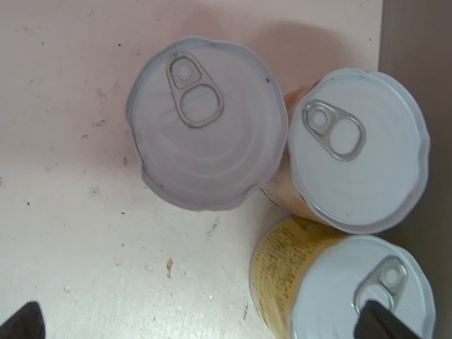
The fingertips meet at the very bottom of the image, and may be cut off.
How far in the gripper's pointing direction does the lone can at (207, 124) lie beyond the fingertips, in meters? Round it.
0.07 m.

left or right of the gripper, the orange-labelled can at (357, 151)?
Right.

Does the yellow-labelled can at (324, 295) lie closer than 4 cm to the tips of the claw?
No.

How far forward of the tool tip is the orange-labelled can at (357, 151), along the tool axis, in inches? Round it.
3 in.

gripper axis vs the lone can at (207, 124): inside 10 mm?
No.

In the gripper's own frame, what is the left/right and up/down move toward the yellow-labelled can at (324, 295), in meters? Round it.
Right by 0.06 m, down by 0.04 m.

